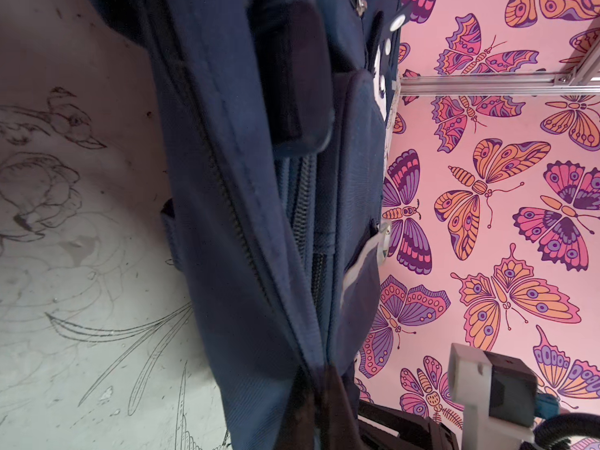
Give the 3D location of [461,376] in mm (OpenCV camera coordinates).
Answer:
(99, 87, 161)

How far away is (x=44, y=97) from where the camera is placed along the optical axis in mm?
110

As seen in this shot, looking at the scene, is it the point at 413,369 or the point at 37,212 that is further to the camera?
the point at 413,369

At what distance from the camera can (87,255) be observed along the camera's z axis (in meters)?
0.131

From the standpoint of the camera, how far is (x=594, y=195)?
57.4 cm

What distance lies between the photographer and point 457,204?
69.4 centimetres

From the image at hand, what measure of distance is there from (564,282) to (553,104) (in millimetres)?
402

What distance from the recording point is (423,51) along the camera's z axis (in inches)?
25.91

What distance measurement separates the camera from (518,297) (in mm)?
611

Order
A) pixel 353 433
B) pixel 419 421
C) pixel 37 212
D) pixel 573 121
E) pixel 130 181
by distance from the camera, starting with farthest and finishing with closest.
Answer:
pixel 573 121, pixel 419 421, pixel 130 181, pixel 37 212, pixel 353 433

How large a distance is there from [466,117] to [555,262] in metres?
0.397

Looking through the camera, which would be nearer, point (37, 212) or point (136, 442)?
point (37, 212)

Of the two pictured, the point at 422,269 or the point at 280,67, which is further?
the point at 422,269

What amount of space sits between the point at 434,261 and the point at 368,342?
10.72 inches

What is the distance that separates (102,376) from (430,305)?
0.711m

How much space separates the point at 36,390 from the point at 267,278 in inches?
4.87

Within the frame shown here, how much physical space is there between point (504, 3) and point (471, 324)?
0.644 m

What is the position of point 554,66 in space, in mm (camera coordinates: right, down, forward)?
(599, -348, 604)

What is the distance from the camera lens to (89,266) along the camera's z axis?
132mm

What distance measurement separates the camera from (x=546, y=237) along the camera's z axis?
0.602 metres

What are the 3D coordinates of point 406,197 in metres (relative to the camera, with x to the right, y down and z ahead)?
(0.301, -0.073, 0.754)

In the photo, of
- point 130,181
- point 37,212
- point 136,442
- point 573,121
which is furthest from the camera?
point 573,121

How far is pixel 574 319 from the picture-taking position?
562mm
